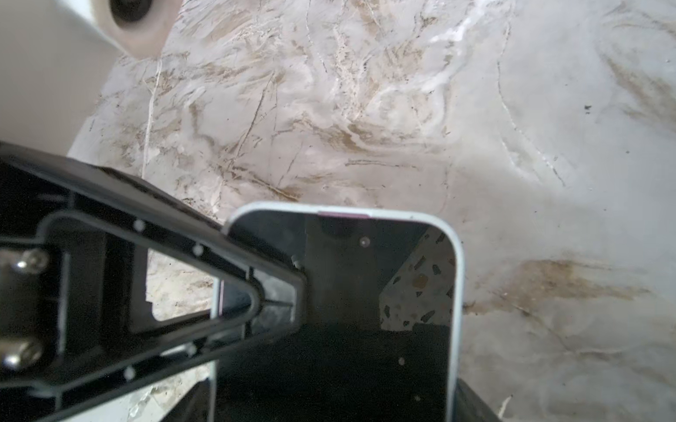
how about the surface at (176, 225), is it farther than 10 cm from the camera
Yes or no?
No.
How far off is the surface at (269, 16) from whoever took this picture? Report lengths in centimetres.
33.1 cm.
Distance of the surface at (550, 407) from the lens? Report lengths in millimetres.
Roughly 145 mm.
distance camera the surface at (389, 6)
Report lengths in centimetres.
It's about 28.1 cm away.
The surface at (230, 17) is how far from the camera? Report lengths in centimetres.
The camera is 35.3 cm from the surface at (230, 17).
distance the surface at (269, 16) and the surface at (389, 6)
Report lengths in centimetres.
Straight line: 13.5 cm.
